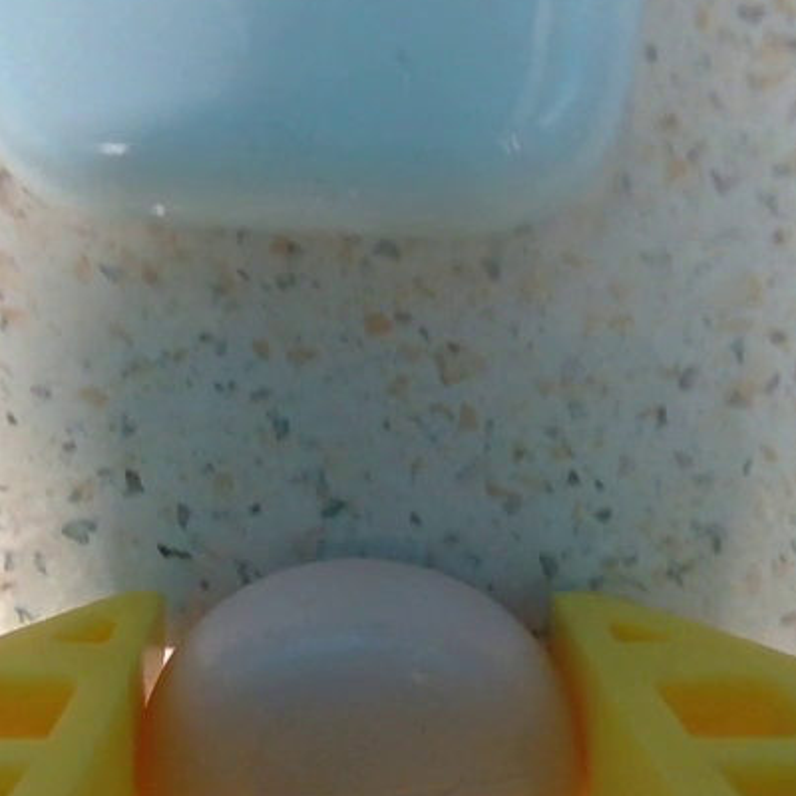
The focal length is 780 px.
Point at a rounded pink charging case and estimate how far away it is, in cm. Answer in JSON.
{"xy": [359, 735], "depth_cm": 7.7}
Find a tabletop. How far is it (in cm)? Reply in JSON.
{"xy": [369, 398], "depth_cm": 8.9}
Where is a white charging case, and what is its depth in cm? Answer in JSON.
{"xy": [291, 38], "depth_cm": 6.0}
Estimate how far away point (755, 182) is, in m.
0.079
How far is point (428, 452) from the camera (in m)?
0.090
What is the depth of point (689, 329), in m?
0.084
